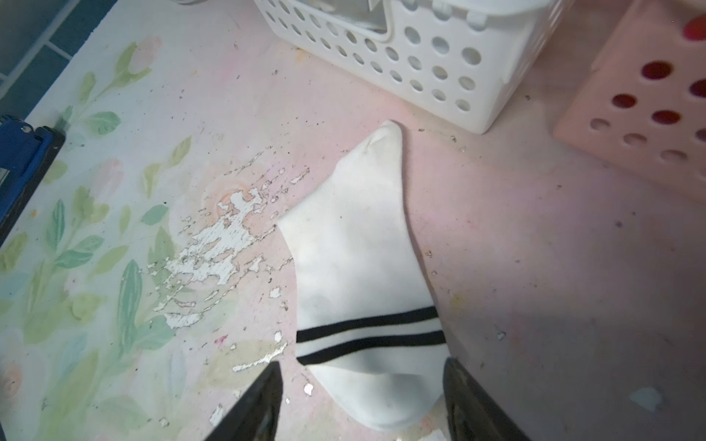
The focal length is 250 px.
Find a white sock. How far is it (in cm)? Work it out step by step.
Location: (371, 342)
Edges: (297, 295), (420, 269)
Span in the image = √((420 − 297)² + (295 − 269)²) = 126 px
Physical span ≈ 7.7 cm
Depth = focal length × physical span / span in the image = 250 × 7.7 / 126 = 15.3 cm
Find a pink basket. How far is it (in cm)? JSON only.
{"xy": [633, 118], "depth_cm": 10.2}
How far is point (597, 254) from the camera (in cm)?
12.6
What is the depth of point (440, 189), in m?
0.153
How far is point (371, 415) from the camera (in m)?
0.134
